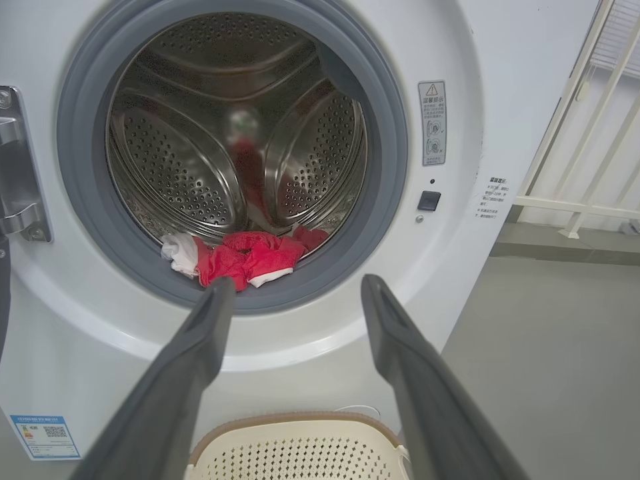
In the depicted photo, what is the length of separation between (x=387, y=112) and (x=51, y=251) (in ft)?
1.19

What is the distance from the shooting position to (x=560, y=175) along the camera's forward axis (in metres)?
1.59

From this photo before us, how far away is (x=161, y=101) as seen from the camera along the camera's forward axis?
1.911 feet

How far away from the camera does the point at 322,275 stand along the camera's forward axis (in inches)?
15.50

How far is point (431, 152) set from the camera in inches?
13.73

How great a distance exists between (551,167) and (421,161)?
5.153ft

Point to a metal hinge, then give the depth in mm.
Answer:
[13,164], 257 mm

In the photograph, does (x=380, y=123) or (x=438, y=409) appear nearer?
(x=438, y=409)

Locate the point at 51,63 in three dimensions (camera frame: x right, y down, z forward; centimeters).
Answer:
(-21.4, -14.2, 24.2)

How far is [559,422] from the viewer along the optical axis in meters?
0.71

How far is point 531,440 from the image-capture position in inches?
25.81

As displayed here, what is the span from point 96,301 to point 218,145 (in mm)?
395

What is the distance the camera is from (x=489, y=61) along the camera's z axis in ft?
0.99

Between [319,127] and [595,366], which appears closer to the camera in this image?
[319,127]

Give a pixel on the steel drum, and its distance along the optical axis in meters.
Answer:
(230, 133), 0.634 meters

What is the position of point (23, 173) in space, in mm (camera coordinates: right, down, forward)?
(-263, -60, 265)

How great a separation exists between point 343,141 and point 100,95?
468 mm

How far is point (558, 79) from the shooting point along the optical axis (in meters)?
0.32
